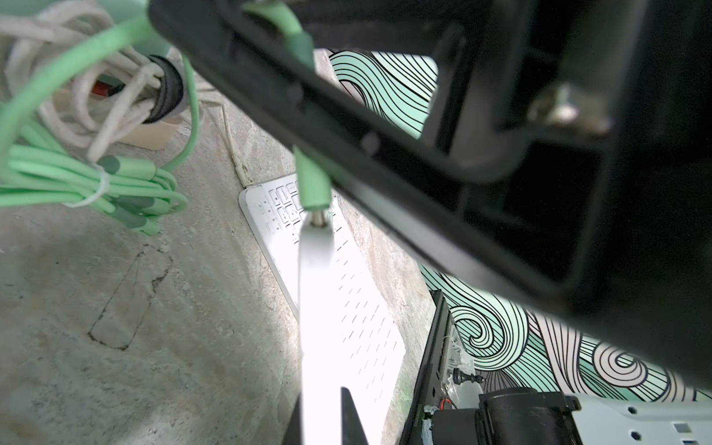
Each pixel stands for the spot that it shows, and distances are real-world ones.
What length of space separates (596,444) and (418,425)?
0.155m

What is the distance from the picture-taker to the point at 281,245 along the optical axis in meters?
0.250

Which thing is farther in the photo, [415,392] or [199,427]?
[415,392]

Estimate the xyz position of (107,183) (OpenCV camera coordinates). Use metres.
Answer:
(-0.081, -0.012, 0.088)

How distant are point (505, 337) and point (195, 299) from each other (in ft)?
2.066

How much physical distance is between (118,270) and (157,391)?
0.201 feet

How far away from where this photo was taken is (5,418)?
0.303ft

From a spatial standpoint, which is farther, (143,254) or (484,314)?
(484,314)

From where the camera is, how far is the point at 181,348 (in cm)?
15.3

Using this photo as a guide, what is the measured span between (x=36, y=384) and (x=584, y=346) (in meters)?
0.747

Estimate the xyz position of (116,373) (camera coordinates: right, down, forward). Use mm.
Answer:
(-112, 66, 124)

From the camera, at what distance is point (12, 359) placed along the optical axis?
98mm

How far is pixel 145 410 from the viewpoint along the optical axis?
129mm

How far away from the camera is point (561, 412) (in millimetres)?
287

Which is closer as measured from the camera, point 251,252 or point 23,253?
point 23,253

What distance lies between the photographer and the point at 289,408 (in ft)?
0.666

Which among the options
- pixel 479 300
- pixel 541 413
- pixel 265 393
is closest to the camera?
pixel 265 393

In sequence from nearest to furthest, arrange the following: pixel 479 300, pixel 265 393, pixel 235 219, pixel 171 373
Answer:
pixel 171 373, pixel 265 393, pixel 235 219, pixel 479 300

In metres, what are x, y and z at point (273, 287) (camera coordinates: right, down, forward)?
(-0.068, 0.049, 0.230)

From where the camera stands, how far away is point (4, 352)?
0.097 metres

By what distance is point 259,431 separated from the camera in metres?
0.177

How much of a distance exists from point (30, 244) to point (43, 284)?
0.018m

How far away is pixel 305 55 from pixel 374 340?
1.027 feet
